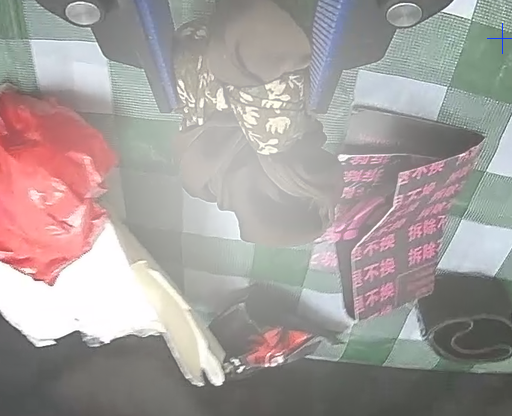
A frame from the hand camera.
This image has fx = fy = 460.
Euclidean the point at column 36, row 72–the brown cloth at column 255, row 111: 10.3cm.
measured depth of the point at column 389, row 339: 23.9cm.
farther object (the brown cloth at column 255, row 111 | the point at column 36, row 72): The point at column 36, row 72.
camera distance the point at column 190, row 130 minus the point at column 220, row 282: -10.8cm.
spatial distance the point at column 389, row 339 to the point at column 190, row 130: 17.8cm.
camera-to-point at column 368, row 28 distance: 8.2cm.
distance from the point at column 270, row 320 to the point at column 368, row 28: 15.8cm.
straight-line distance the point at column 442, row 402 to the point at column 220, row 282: 15.4cm.
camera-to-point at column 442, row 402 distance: 24.2cm.
